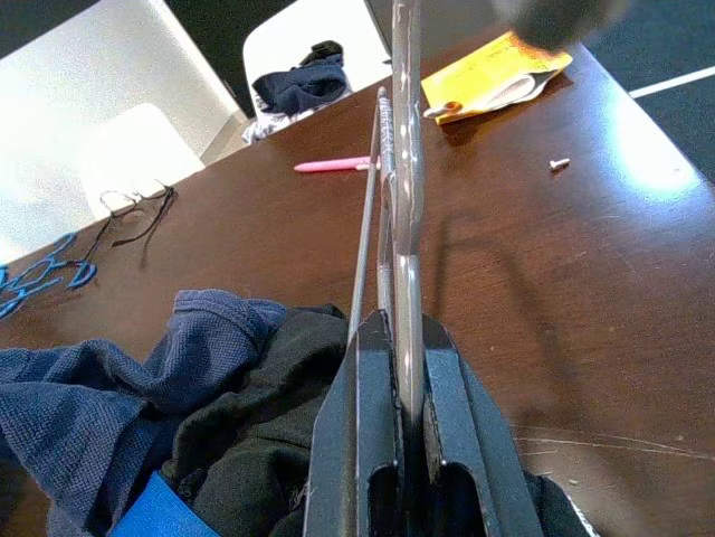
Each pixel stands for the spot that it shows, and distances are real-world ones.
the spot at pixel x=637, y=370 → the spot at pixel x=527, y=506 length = 6.8 in
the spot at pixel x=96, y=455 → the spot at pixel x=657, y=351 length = 9.7 in
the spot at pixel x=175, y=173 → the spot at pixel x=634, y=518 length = 35.0 in
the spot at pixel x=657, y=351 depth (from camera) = 7.9 in
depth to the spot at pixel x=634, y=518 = 6.4 in
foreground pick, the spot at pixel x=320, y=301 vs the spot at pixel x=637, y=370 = the spot at pixel x=637, y=370
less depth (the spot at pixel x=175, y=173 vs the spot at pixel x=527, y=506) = the spot at pixel x=527, y=506
